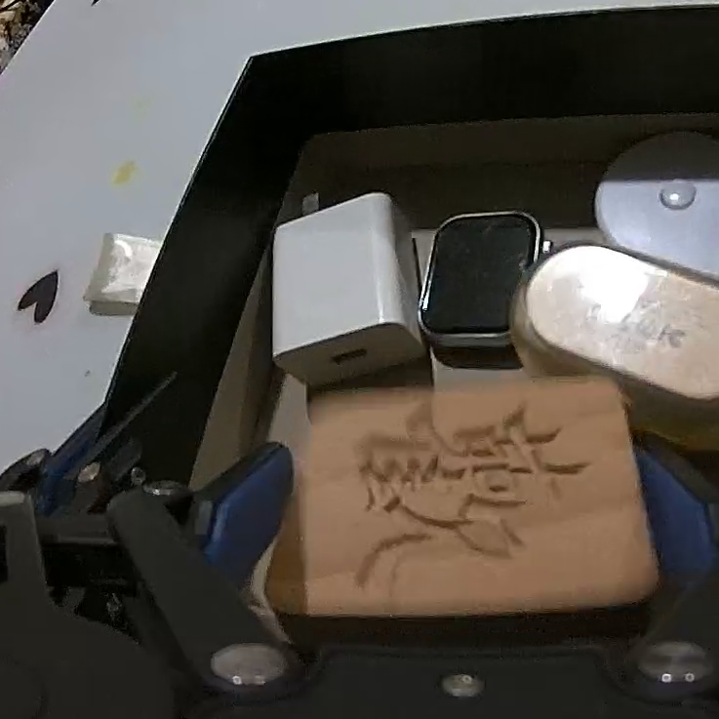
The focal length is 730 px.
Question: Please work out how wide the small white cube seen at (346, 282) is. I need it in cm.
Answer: 4.6

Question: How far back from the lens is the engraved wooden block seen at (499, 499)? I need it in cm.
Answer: 11.9

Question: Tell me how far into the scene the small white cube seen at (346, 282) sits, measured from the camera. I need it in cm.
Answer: 22.0

